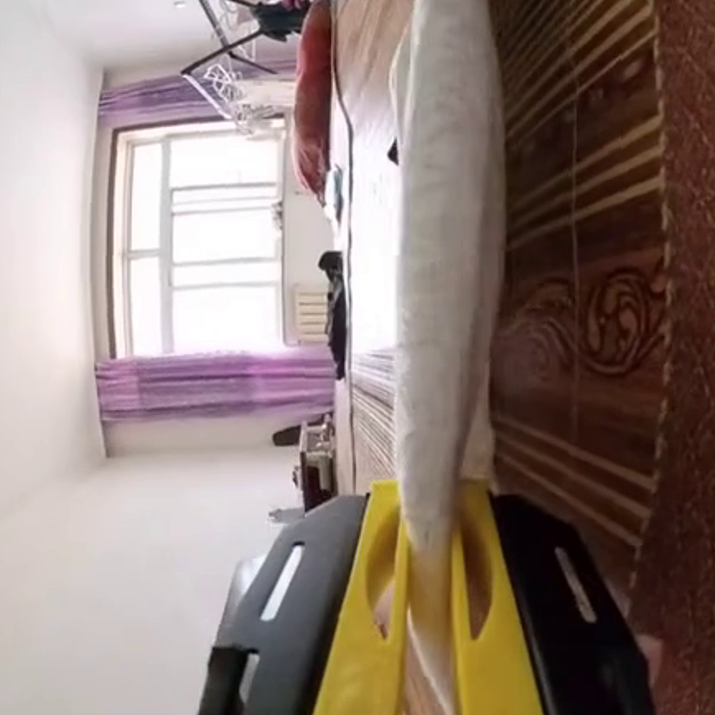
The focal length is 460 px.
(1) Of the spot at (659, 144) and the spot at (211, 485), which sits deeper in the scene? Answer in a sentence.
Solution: Comparing how far the spot at (659, 144) and the spot at (211, 485) are from the camera, the farther is the spot at (211, 485).
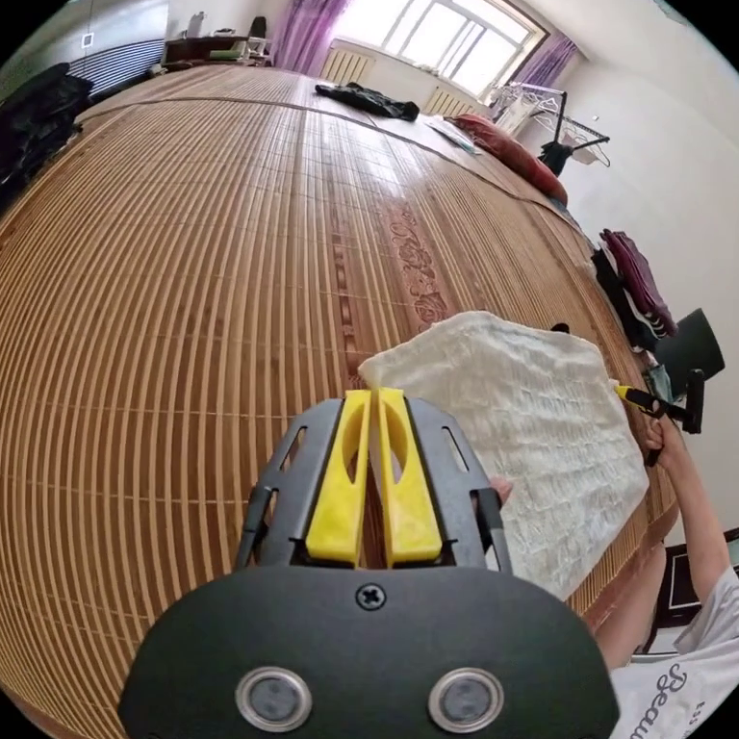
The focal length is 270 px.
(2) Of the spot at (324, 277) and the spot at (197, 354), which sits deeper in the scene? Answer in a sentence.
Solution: Comparing how far the spot at (324, 277) and the spot at (197, 354) are from the camera, the farther is the spot at (324, 277).
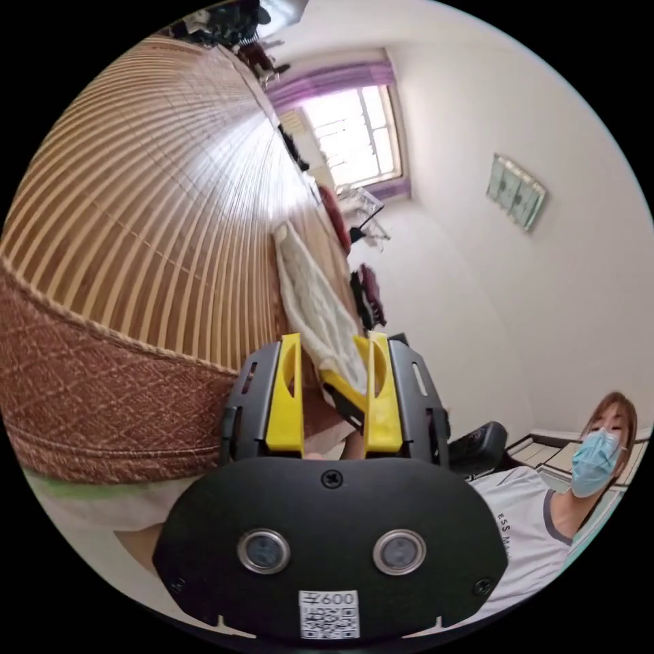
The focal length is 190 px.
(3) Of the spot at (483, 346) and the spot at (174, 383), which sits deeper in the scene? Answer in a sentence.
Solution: Comparing how far the spot at (483, 346) and the spot at (174, 383) are from the camera, the farther is the spot at (483, 346).
